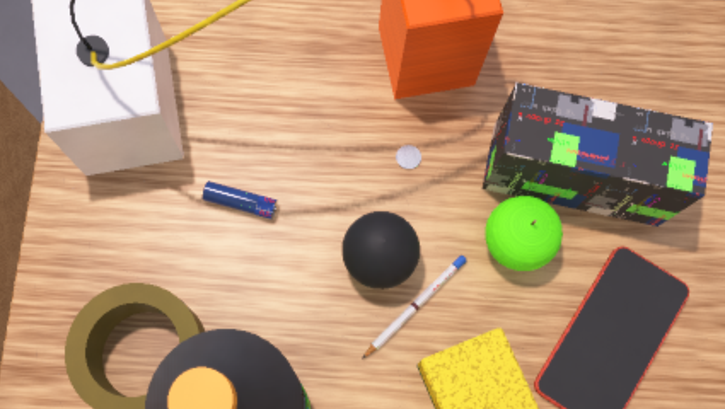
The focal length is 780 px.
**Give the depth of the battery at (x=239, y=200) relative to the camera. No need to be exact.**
It's roughly 69 centimetres from the lens.

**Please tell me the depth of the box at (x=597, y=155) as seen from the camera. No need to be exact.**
63 centimetres.

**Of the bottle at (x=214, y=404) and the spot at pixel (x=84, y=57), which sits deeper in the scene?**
The spot at pixel (x=84, y=57) is further.

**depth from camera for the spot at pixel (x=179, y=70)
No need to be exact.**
Maybe 74 centimetres.

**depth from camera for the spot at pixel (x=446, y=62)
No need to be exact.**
68 centimetres or so.

